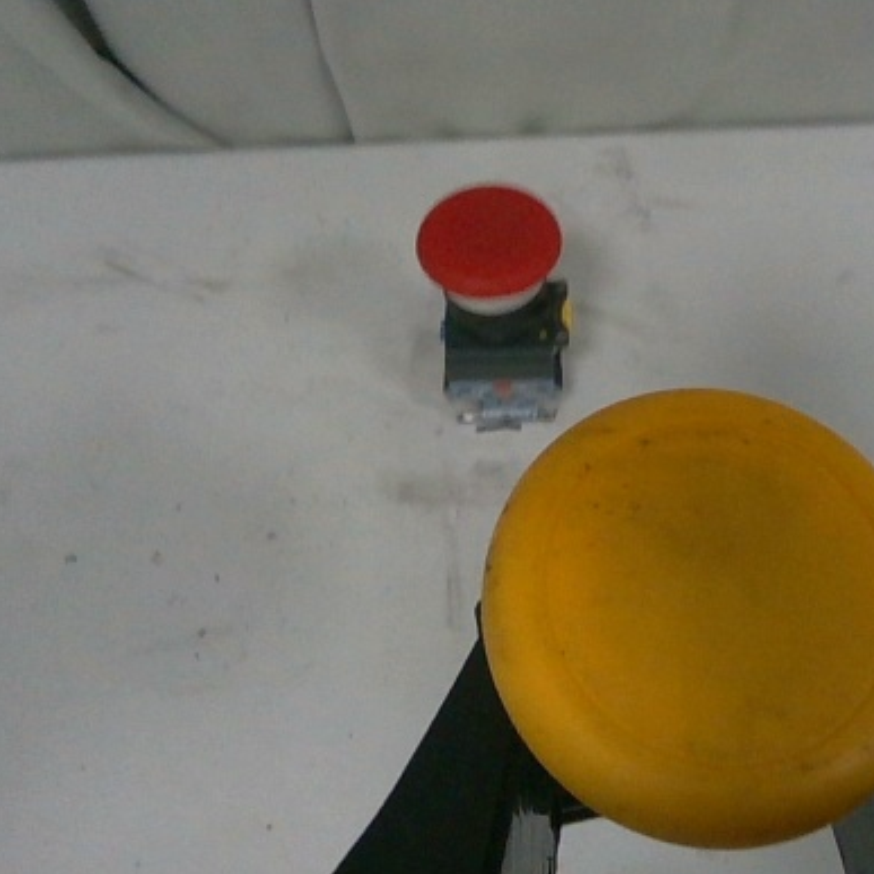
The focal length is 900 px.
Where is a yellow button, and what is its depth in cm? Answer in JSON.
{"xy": [712, 642], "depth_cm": 6.6}
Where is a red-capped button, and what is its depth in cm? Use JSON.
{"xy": [491, 242], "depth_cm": 23.8}
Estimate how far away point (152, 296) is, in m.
0.32
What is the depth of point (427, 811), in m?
0.06
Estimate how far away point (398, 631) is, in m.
0.26
